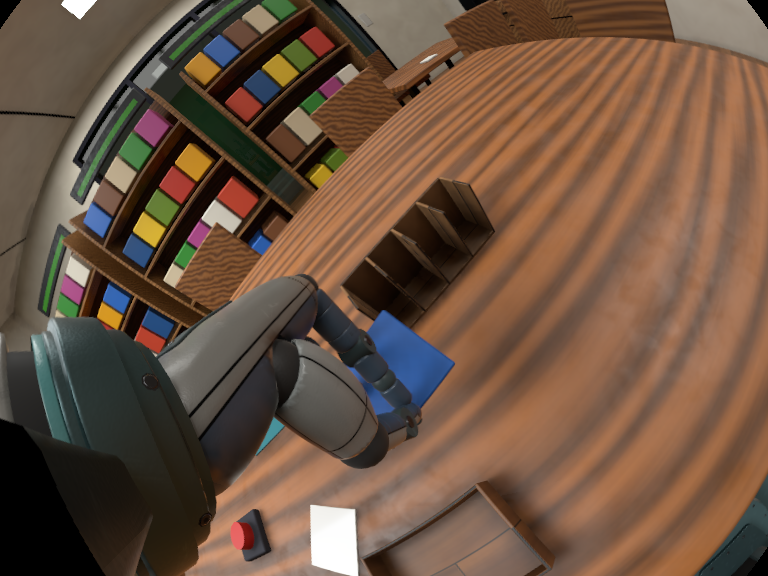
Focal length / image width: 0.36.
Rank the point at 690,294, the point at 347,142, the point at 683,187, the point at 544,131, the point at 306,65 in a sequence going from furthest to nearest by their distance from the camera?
the point at 306,65
the point at 347,142
the point at 544,131
the point at 683,187
the point at 690,294

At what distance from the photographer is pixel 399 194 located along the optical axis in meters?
0.468

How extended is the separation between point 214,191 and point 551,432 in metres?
2.644

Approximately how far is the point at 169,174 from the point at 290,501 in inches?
89.18

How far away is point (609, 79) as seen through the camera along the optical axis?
0.925ft

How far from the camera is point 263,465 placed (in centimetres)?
32.5

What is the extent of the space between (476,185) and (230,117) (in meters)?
2.043

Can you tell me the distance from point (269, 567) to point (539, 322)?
44.8cm

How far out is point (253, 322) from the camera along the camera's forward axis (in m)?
0.076

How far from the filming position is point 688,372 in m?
0.109

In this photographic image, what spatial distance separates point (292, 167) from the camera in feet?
6.646

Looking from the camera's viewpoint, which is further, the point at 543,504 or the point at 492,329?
the point at 492,329

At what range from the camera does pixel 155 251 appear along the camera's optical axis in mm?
1878

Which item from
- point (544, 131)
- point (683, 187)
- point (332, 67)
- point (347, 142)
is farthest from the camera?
point (332, 67)

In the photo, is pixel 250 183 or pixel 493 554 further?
pixel 250 183

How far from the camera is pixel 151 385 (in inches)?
1.46

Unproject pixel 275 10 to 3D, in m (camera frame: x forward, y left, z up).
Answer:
(1.264, 0.836, 2.137)

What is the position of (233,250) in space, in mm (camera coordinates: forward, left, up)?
(1190, 717, 179)

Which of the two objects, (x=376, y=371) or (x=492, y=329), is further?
(x=492, y=329)

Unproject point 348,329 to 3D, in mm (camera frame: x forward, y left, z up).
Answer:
(137, 18, -21)

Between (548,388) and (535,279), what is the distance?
10.4cm

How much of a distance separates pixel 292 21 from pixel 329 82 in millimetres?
653

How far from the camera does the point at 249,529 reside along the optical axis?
0.815 feet
